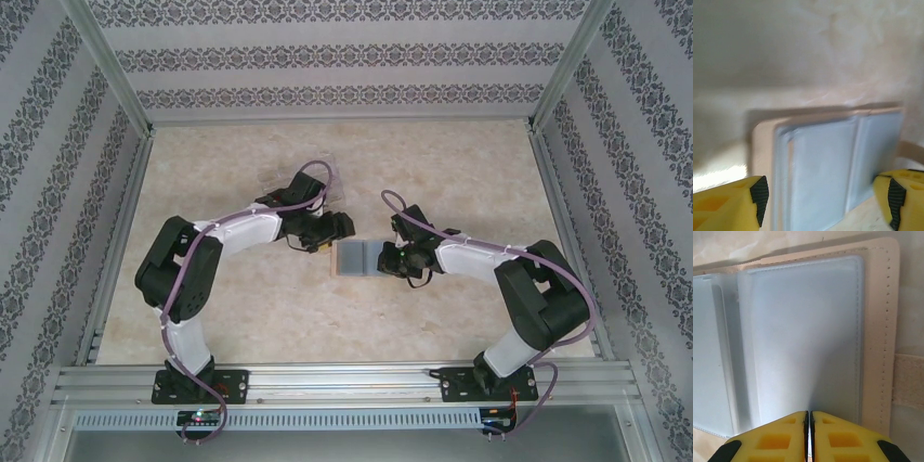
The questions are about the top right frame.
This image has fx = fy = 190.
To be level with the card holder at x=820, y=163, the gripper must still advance 5.3 cm.
